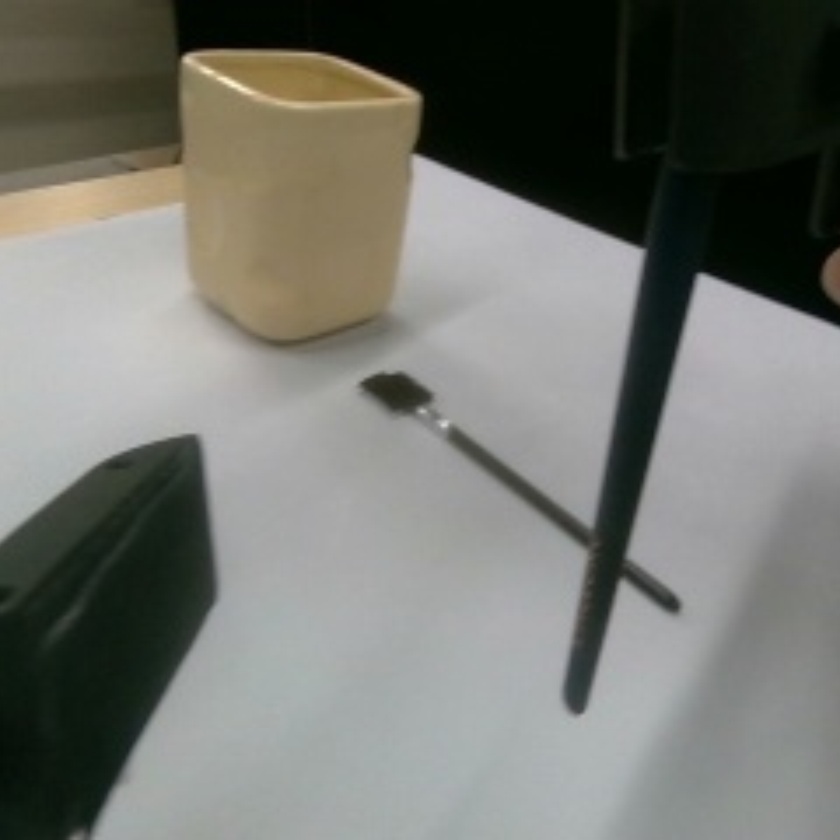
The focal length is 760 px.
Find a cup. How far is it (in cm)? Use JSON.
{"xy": [299, 124], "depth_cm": 29.1}
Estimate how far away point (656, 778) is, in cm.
20.9
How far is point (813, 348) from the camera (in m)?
0.46
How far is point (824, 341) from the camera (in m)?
0.47
